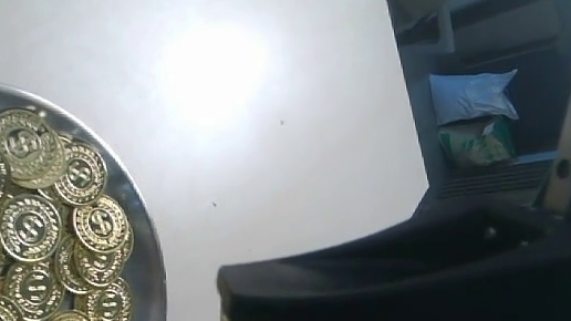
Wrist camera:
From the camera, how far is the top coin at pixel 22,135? 26.5 centimetres.
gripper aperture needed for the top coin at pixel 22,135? 2.7 centimetres.
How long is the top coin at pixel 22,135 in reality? 4.0 centimetres.
